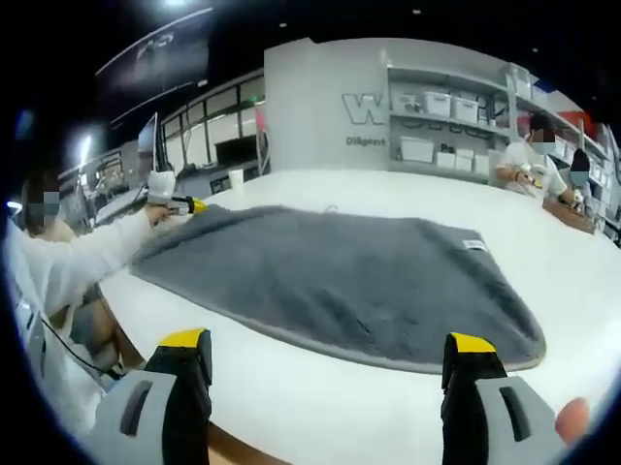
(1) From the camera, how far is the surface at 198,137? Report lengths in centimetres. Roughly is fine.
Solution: 361
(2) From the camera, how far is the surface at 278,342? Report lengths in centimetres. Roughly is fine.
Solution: 18
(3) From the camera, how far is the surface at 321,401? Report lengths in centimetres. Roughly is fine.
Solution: 13
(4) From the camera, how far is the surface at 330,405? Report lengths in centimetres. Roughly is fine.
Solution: 12
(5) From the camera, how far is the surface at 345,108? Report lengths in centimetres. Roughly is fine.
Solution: 234
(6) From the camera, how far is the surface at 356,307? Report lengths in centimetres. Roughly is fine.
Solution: 21
